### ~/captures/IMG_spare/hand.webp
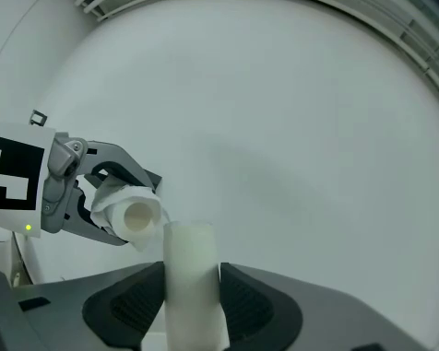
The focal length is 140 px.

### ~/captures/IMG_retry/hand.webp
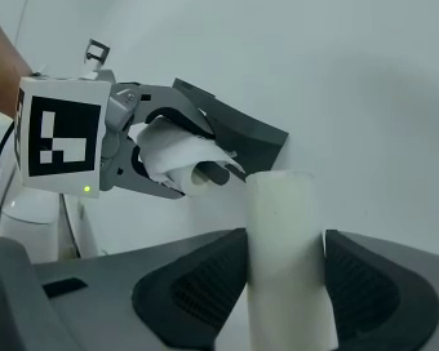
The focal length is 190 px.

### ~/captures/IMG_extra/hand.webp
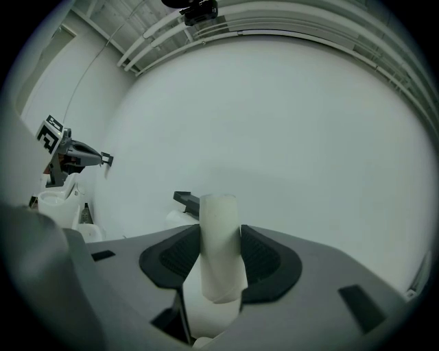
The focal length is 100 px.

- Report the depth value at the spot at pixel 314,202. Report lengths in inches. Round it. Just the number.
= 10
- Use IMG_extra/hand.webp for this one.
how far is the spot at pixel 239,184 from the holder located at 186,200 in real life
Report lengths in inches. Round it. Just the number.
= 7
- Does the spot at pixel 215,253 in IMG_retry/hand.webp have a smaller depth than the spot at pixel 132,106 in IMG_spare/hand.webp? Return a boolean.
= true
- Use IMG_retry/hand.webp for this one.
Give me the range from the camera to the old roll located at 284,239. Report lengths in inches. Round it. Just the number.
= 4
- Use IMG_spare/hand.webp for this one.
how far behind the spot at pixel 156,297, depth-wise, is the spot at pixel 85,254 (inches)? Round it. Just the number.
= 7
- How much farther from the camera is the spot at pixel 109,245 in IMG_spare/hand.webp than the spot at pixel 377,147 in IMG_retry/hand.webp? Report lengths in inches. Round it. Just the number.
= 3
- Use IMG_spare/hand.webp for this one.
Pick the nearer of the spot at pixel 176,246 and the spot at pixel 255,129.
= spot at pixel 176,246
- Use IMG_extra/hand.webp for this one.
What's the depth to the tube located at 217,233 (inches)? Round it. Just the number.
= 4
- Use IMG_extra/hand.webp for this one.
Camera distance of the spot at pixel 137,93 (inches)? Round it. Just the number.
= 34
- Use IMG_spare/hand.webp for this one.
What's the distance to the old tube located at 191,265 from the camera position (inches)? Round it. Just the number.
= 3
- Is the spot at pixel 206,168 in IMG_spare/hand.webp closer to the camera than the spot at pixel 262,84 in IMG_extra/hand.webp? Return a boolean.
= true
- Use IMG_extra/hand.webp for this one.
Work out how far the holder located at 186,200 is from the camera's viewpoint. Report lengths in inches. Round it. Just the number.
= 11
